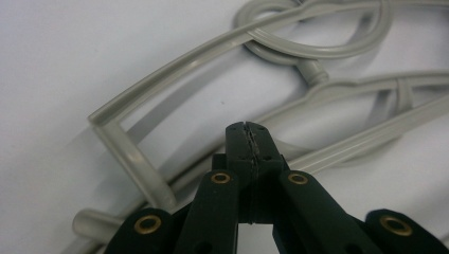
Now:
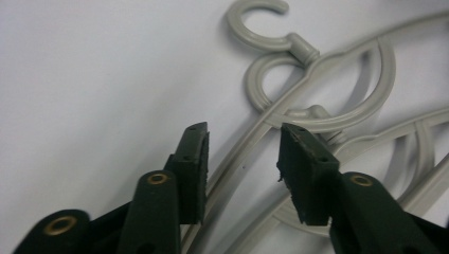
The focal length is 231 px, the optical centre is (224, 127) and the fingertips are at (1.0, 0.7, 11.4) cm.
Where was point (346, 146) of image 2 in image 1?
[327, 86]
